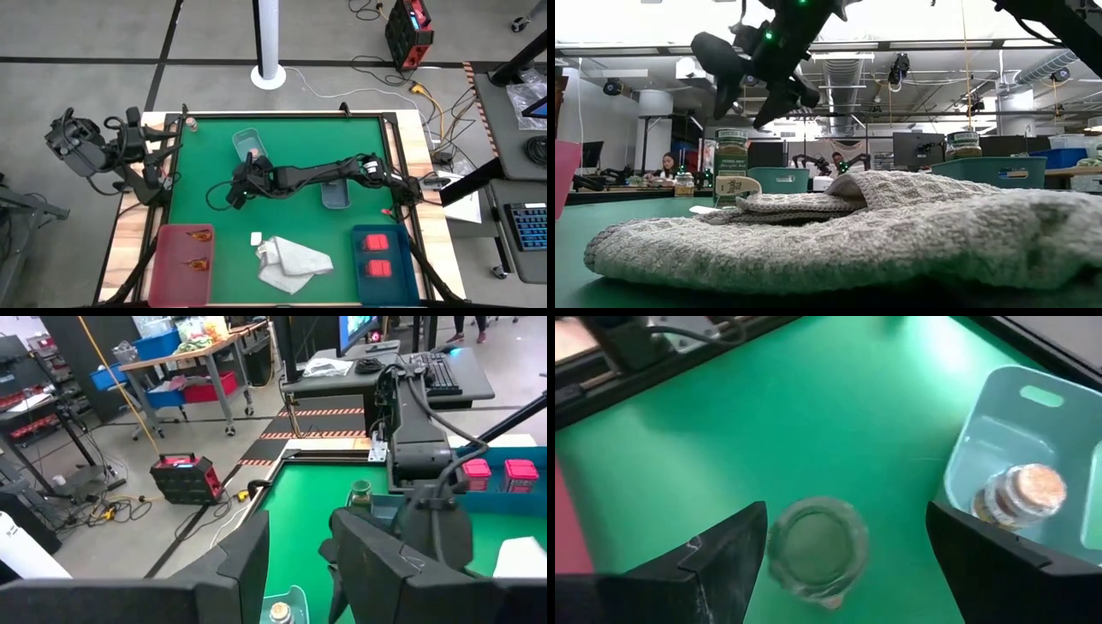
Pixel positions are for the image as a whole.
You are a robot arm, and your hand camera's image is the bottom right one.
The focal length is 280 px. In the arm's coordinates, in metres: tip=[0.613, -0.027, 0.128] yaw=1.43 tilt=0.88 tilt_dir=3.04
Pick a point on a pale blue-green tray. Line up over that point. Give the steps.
Pale blue-green tray: pixel (1000, 436)
Going straight down, the gripper lands at: (852, 528)
Gap right in the image: about 0.153 m
Gap up in the image: about 0.124 m
Image right, in the arm's axes = (cos(yaw), sin(yaw)) = (cos(1.43), sin(1.43)) = (0.140, 0.990)
Image up, in the arm's axes = (-sin(yaw), cos(yaw)) = (-0.990, 0.140)
Move = gap right * image right + gap up * image up = 0.153 * (0.140, 0.990) + 0.124 * (-0.990, 0.140) = (-0.101, 0.169) m
New position = tip + move = (0.613, -0.027) + (-0.101, 0.169) = (0.512, 0.142) m
Length of the move = sqrt((-0.101)^2 + 0.169^2) = 0.197 m
Lined up to begin with (within 0.02 m)? 0.197 >= 0.02, so no
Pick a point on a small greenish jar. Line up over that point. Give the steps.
Small greenish jar: pixel (815, 546)
Going straight down, the gripper lands at: (852, 528)
Gap right in the image: about -0.016 m
Gap up in the image: about -0.008 m
Image right, in the arm's axes = (cos(yaw), sin(yaw)) = (cos(1.43), sin(1.43)) = (0.140, 0.990)
Image up, in the arm's axes = (-sin(yaw), cos(yaw)) = (-0.990, 0.140)
Move = gap right * image right + gap up * image up = -0.016 * (0.140, 0.990) + (-0.008) * (-0.990, 0.140) = (0.006, -0.017) m
New position = tip + move = (0.613, -0.027) + (0.006, -0.017) = (0.619, -0.044) m
Length of the move = sqrt(0.006^2 + (-0.017)^2) = 0.018 m
Lined up to begin with (within 0.02 m)? 0.018 < 0.02, so yes
